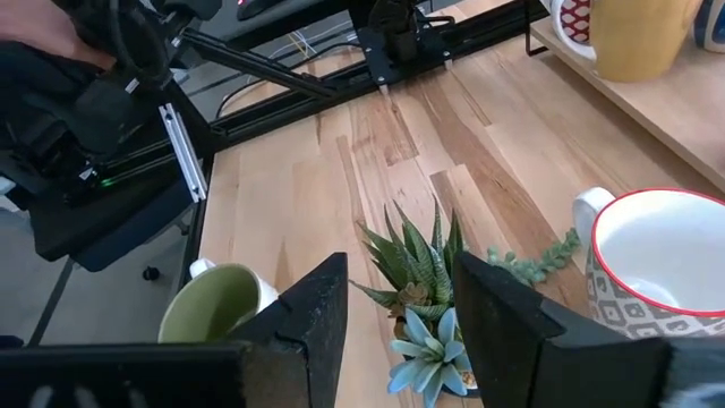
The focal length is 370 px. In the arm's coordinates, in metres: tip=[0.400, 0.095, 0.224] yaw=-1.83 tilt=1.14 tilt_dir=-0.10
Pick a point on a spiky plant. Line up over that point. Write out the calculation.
Spiky plant: at (421, 297)
Where the gripper would land: below the picture
Offset right in the picture ≈ -0.017 m
Offset up in the picture ≈ 0.059 m
Picture right, in the arm's axes = (cos(yaw), sin(yaw)) = (cos(-1.83), sin(-1.83)) = (-0.256, -0.967)
Picture up, in the arm's axes = (-sin(yaw), cos(yaw)) = (0.967, -0.256)
Move = offset right × picture right + offset up × picture up = -0.017 × (-0.256, -0.967) + 0.059 × (0.967, -0.256) = (0.061, 0.001) m
Goal = tip + move = (0.400, 0.095) + (0.061, 0.001) = (0.461, 0.096) m
Distance to move = √(0.061² + 0.001²) = 0.061 m
Lined up to begin with (within 0.02 m)? 0.061 ≥ 0.02, so no
